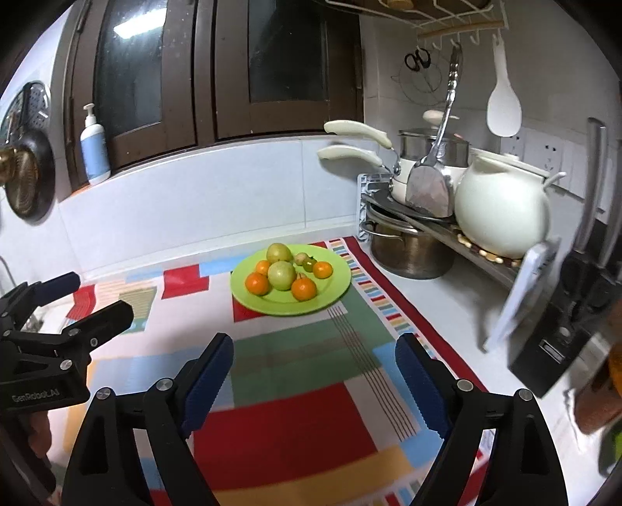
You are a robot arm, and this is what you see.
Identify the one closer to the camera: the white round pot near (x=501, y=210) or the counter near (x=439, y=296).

white round pot

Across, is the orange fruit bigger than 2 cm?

Yes.

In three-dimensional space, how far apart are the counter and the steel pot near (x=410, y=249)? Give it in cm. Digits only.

10.2

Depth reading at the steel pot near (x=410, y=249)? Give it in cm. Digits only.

41.0

